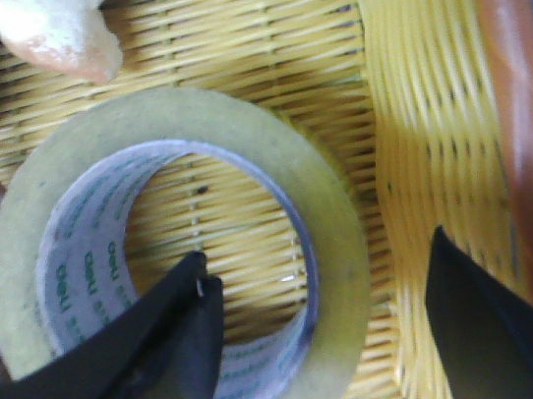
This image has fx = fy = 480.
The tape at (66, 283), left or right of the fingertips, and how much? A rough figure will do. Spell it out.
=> left: eight centimetres
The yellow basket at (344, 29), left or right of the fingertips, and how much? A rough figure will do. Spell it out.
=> right: one centimetre
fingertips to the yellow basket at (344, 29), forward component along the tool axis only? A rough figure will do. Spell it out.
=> nine centimetres
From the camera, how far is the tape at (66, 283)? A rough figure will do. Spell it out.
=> fifteen centimetres
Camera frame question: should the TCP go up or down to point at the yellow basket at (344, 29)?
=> up
